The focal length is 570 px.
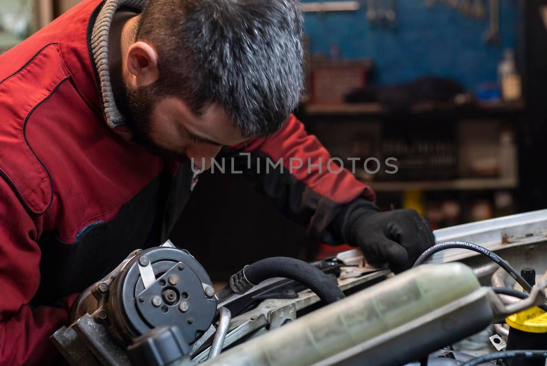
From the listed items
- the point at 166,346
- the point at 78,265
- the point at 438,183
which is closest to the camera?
the point at 166,346

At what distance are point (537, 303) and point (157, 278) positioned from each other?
47 cm

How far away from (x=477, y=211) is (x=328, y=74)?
1.32 metres

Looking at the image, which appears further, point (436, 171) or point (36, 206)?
point (436, 171)

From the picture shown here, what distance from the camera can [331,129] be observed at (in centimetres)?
402

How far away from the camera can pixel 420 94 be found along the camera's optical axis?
3704 mm

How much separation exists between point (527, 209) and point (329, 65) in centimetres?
158

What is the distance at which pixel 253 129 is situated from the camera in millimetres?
901

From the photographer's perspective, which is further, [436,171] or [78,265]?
[436,171]

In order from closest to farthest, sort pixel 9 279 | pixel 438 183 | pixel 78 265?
pixel 9 279 → pixel 78 265 → pixel 438 183

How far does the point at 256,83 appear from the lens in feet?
2.81

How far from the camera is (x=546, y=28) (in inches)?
134

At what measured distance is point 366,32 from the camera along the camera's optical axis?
13.2 feet

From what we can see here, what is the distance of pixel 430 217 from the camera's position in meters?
3.75

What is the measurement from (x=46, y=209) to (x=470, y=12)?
141 inches

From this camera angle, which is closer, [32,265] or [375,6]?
[32,265]

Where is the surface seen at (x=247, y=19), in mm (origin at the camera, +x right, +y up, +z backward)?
(-38, 241, -840)

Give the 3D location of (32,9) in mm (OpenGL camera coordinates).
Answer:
(-1603, 1156, -3834)

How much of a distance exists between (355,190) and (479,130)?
2855mm

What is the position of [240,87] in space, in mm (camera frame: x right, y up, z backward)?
(-50, 143, -852)

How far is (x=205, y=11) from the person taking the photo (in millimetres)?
849

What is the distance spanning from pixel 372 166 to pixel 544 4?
4.75 ft

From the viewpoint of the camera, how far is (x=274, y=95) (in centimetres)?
88
